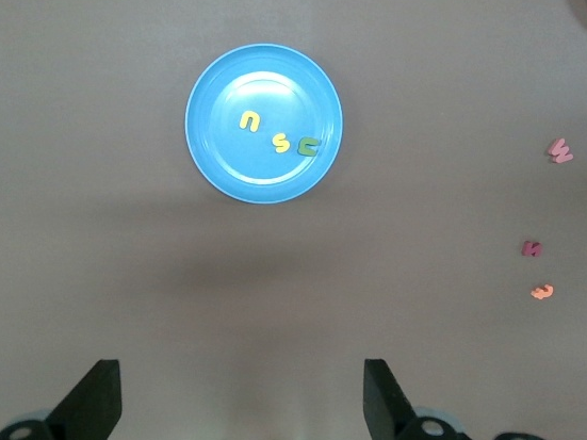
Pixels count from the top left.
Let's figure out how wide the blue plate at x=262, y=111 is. approx. 19.7 centimeters
